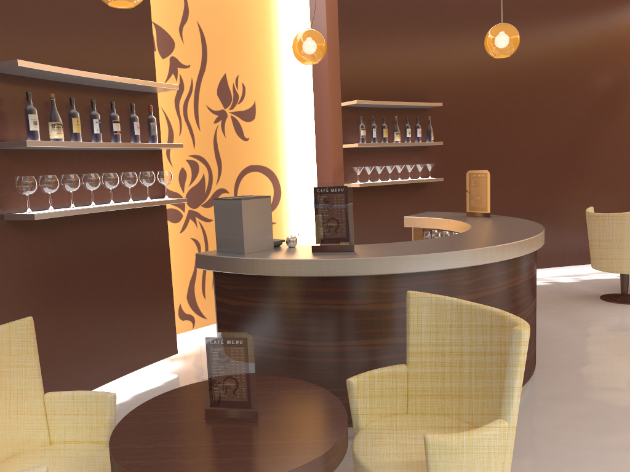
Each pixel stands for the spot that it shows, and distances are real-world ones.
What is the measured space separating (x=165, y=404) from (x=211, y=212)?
3604 mm

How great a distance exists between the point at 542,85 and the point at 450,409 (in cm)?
587

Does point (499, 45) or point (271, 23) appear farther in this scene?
point (271, 23)

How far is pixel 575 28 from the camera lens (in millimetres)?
7101

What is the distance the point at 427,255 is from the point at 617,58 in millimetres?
5939

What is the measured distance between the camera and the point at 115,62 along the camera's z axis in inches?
157

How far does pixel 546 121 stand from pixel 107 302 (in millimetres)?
5905

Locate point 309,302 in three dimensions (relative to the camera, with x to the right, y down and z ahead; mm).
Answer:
(-34, 380, 3133)

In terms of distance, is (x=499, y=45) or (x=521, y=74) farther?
(x=521, y=74)

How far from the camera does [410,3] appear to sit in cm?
629

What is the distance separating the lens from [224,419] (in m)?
2.06

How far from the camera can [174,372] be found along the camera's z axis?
444 centimetres

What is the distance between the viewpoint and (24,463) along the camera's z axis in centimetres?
222

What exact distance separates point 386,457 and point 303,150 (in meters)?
4.81

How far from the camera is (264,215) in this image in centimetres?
343

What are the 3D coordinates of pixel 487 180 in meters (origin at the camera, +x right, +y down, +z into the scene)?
(1.51, -0.49, 4.76)

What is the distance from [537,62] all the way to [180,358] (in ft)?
18.7

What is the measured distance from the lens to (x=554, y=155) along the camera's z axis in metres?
7.25

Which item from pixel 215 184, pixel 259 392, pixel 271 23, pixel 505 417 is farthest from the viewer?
pixel 271 23

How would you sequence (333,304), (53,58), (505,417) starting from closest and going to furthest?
(505,417) → (333,304) → (53,58)

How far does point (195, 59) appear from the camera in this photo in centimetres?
543

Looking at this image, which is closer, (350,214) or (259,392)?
(259,392)

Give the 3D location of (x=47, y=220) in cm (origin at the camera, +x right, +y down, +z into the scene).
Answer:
(-173, -10, 353)
